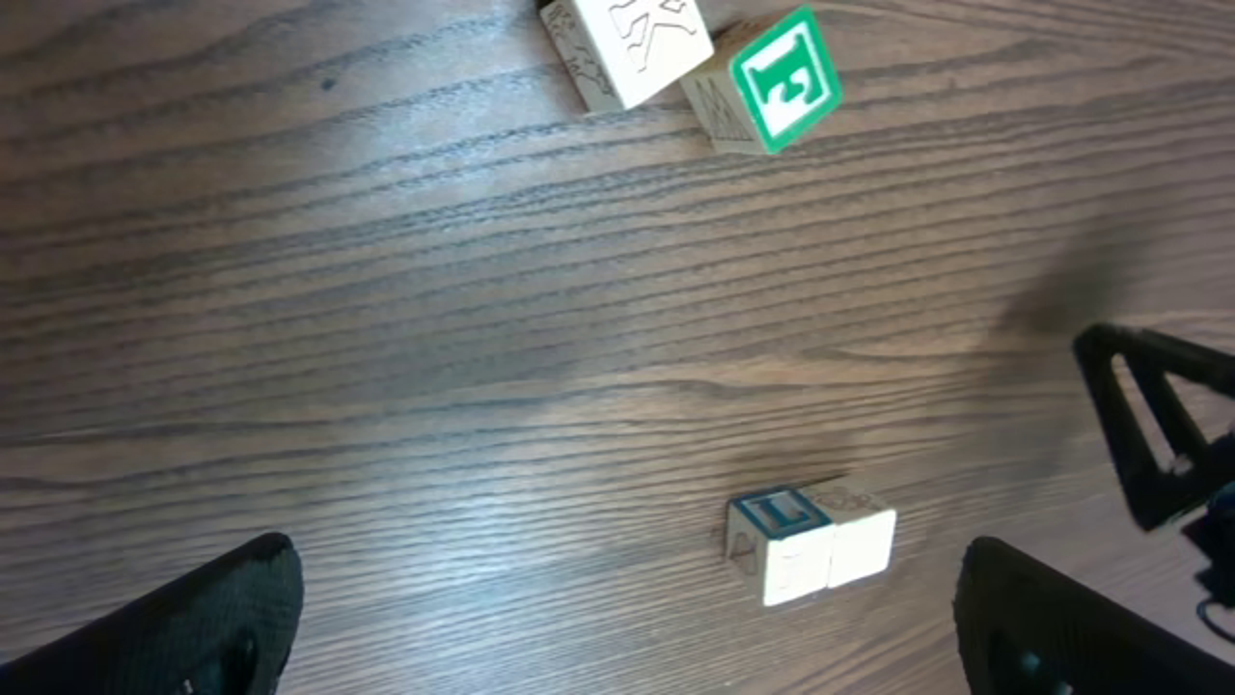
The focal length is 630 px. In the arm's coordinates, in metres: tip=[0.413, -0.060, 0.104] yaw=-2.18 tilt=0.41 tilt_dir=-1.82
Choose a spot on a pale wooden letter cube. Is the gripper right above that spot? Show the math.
Pale wooden letter cube: pixel (765, 87)
Going straight down, the gripper lands at: (478, 352)
Error right in the picture ≈ 0.076 m
Error up in the picture ≈ 0.078 m
Picture right, in the arm's axes = (cos(yaw), sin(yaw)) = (cos(-2.18), sin(-2.18)) = (-0.572, -0.820)
Picture up, in the arm's axes = (-sin(yaw), cos(yaw)) = (0.820, -0.572)
Move = error right * picture right + error up * picture up = 0.076 * (-0.572, -0.820) + 0.078 * (0.820, -0.572) = (0.020, -0.107) m
Goal = tip + move = (0.413, -0.060) + (0.020, -0.107) = (0.433, -0.167) m
Length of the move = sqrt(0.020^2 + (-0.107)^2) = 0.109 m
Lined up (within 0.02 m)? 0.109 >= 0.02, so no
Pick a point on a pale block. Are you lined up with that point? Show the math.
Pale block: pixel (859, 512)
Going straight down, the gripper lands at: (478, 352)
Error right in the picture ≈ 0.141 m
Error up in the picture ≈ -0.076 m
Picture right, in the arm's axes = (cos(yaw), sin(yaw)) = (cos(-2.18), sin(-2.18)) = (-0.572, -0.820)
Picture up, in the arm's axes = (-sin(yaw), cos(yaw)) = (0.820, -0.572)
Move = error right * picture right + error up * picture up = 0.141 * (-0.572, -0.820) + (-0.076) * (0.820, -0.572) = (-0.143, -0.072) m
Goal = tip + move = (0.413, -0.060) + (-0.143, -0.072) = (0.270, -0.132) m
Length of the move = sqrt((-0.143)^2 + (-0.072)^2) = 0.160 m
Lined up (within 0.02 m)? 0.160 >= 0.02, so no
